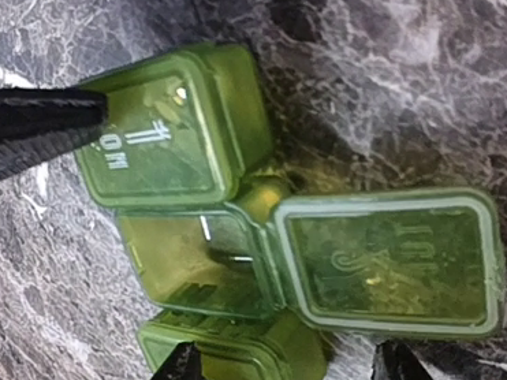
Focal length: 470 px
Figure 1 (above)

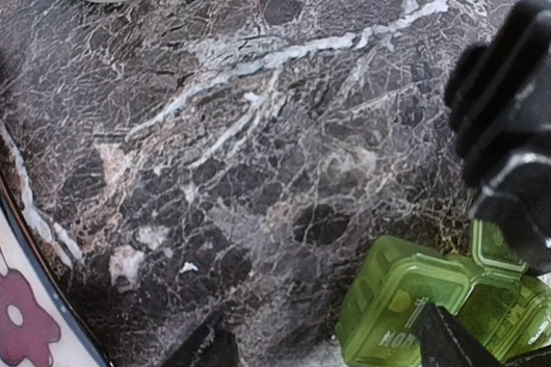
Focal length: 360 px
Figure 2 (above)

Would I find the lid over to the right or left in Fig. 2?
Right
